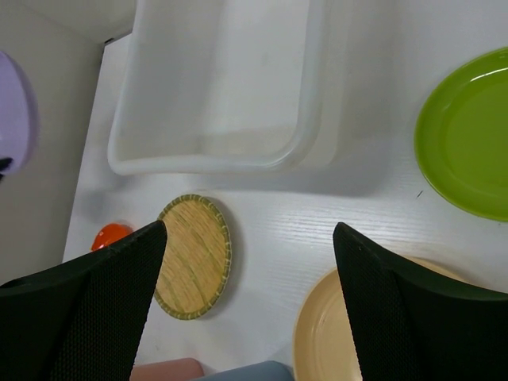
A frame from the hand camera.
Horizontal move in the image needed to bring the white plastic bin near (232, 87) to the lime green plate near (461, 135): right.
To reach the white plastic bin near (232, 87), the tan plate near (323, 345) would have to move horizontally in the image, toward the left.
On the horizontal axis of the image, the woven lattice plate near (196, 263) is positioned relative to the gripper on the left.
Along the camera's depth axis, the lime green plate near (461, 135) relative to the woven lattice plate near (196, 263) is closer.
Sliding the tan plate near (323, 345) over to the lime green plate near (461, 135) would move it in the image in this vertical direction: up.
